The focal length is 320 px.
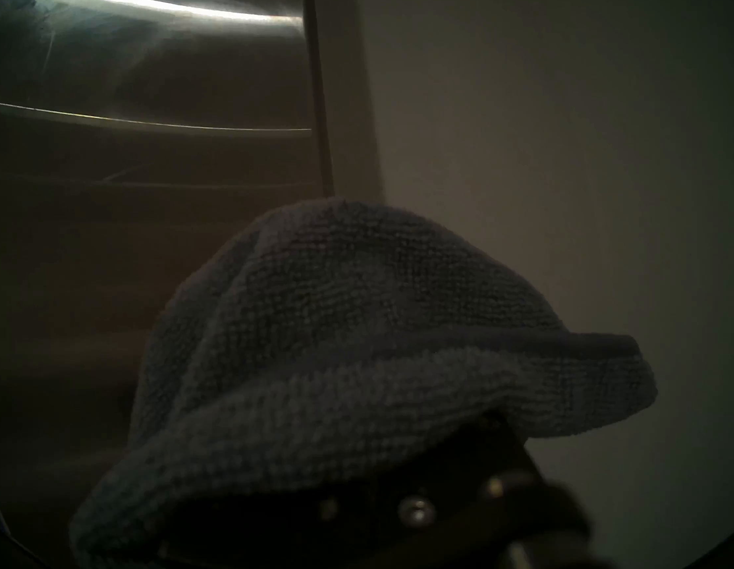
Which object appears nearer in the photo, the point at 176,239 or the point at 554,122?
the point at 176,239

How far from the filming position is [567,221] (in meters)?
0.256

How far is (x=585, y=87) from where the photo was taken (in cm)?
24.9

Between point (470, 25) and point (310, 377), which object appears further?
point (470, 25)

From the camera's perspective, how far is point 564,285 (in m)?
0.249

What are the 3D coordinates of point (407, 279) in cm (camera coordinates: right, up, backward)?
(1.0, 0.1, -7.9)

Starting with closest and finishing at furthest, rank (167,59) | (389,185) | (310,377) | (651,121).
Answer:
(310,377)
(167,59)
(389,185)
(651,121)

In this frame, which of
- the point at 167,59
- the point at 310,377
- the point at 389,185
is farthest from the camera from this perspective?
the point at 389,185

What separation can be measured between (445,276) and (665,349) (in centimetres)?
31.1

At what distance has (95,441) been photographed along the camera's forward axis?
88 mm

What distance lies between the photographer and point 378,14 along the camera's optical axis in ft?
0.665

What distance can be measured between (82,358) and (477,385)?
0.115 m

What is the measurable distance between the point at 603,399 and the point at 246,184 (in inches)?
5.03

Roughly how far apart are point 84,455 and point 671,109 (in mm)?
413

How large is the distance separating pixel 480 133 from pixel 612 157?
137 mm

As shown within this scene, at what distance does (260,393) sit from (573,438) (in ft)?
0.936

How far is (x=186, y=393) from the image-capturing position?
64 mm

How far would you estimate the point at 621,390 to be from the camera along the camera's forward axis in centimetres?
7.6

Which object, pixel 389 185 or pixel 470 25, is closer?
pixel 389 185

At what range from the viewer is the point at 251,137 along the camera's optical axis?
0.112 meters

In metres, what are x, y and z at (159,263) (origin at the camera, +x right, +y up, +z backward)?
(-0.068, 0.007, -0.099)

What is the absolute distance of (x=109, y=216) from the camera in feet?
0.307

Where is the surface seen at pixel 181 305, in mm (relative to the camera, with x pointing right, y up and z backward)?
(-46, -5, -76)
